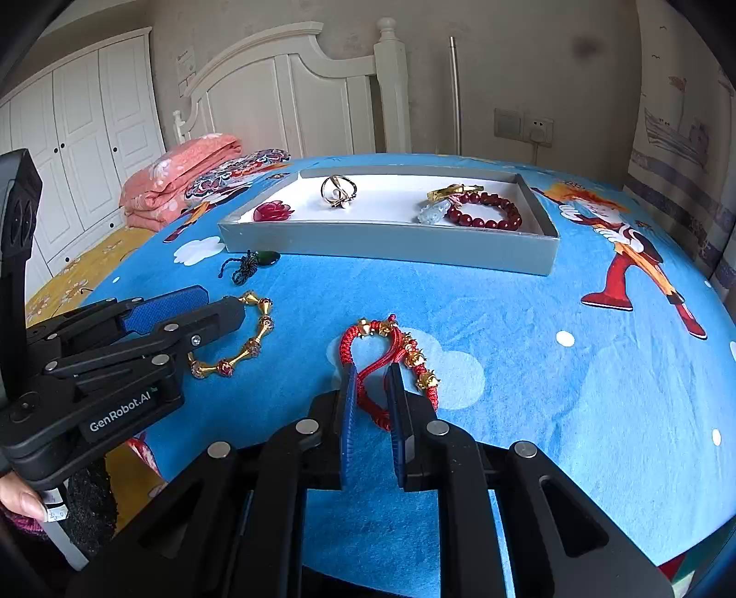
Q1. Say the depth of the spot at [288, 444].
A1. Approx. 6.7 centimeters.

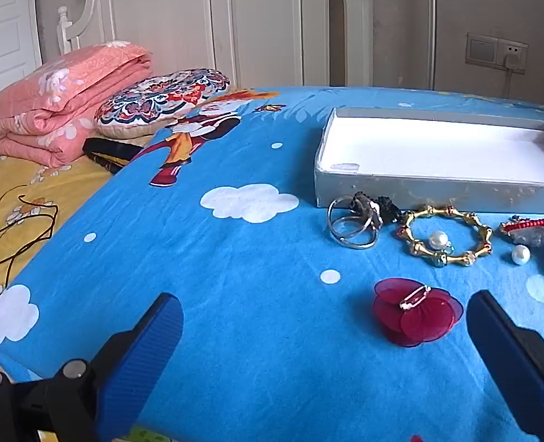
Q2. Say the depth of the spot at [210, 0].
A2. Approx. 94.3 centimeters.

